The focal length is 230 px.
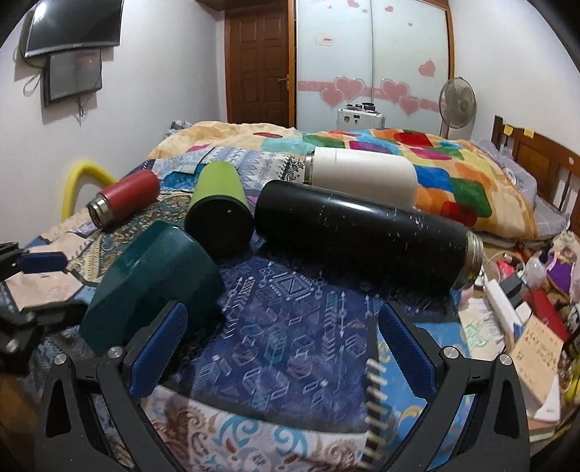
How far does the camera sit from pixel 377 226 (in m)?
0.167

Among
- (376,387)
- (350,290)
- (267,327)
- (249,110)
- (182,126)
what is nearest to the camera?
(376,387)

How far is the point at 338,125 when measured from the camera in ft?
5.307

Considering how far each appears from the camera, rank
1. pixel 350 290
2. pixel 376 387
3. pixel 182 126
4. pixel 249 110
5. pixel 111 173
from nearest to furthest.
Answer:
pixel 376 387
pixel 350 290
pixel 111 173
pixel 182 126
pixel 249 110

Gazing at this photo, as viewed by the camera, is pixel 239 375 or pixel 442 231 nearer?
pixel 239 375

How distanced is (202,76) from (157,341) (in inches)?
108.93

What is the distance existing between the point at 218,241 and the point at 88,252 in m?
0.189

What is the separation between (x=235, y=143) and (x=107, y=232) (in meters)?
0.456

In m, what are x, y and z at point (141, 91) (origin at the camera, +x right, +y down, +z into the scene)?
(-1.099, -1.106, 1.189)

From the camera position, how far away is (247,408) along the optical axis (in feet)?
0.320

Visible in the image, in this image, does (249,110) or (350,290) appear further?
(249,110)

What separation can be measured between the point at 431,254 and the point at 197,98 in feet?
8.486

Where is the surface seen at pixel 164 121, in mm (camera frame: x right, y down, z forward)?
(-1058, -983, 1549)

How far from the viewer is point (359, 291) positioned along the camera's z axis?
18.2 centimetres

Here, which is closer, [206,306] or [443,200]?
[206,306]

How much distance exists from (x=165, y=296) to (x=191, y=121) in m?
2.396

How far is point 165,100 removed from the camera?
149.5cm

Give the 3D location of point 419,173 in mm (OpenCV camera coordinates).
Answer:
(408, -199, 619)

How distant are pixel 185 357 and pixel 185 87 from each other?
240.4 cm

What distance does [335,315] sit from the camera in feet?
0.530

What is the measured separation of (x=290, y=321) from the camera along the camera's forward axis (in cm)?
15.5

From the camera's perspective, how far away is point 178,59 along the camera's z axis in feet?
4.792

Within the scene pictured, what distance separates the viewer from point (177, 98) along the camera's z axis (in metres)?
1.639
